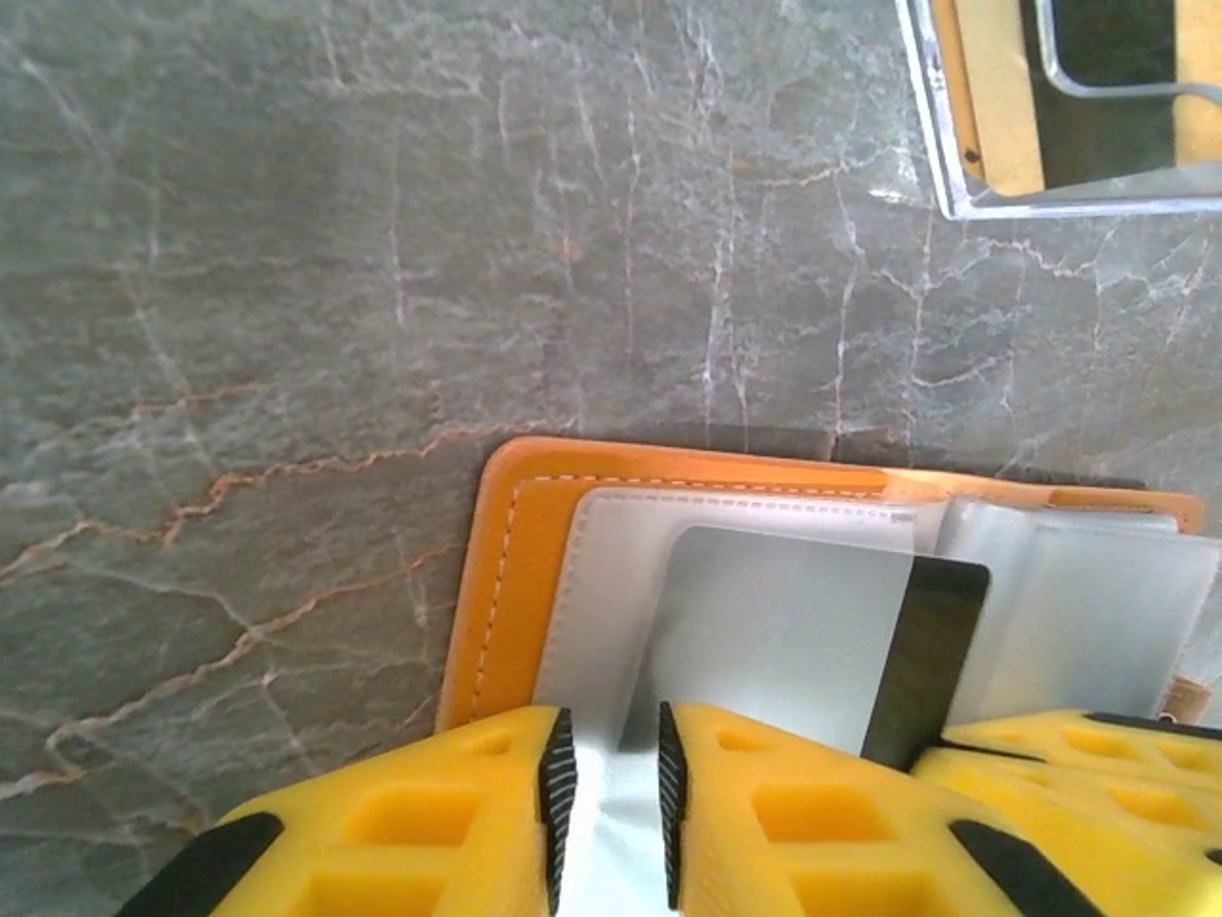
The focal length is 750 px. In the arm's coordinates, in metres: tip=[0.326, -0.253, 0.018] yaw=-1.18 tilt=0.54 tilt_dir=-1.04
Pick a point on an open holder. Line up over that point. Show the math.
Open holder: at (499, 574)
Where the gripper would land: (607, 733)
Offset right in the picture ~ -0.011 m
Offset up in the picture ~ 0.025 m
Picture right, in the arm's axes = (cos(yaw), sin(yaw)) = (cos(-1.18), sin(-1.18)) = (0.381, -0.925)
Picture up, in the arm's axes = (-sin(yaw), cos(yaw)) = (0.925, 0.381)
Move = offset right * picture right + offset up * picture up = -0.011 * (0.381, -0.925) + 0.025 * (0.925, 0.381) = (0.019, 0.020) m
New position = tip + move = (0.326, -0.253) + (0.019, 0.020) = (0.345, -0.233) m
Distance to move = sqrt(0.019**2 + 0.020**2) = 0.028 m
Lined up already (within 0.02 m)? 0.028 >= 0.02, so no
